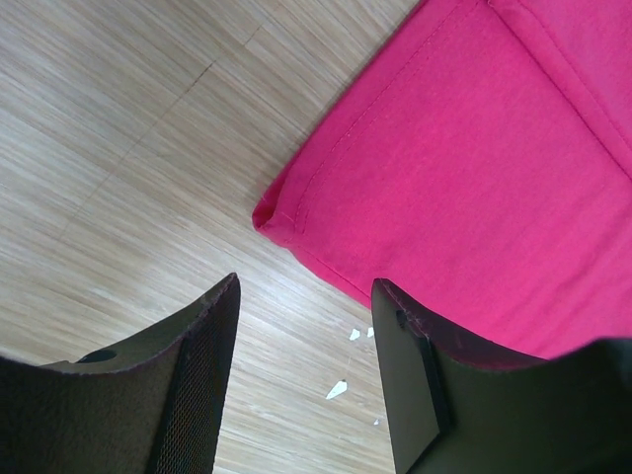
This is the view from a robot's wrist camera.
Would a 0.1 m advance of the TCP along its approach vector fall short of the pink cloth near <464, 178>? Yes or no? no
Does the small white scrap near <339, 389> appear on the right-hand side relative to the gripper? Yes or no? yes
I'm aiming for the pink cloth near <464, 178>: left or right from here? Right.
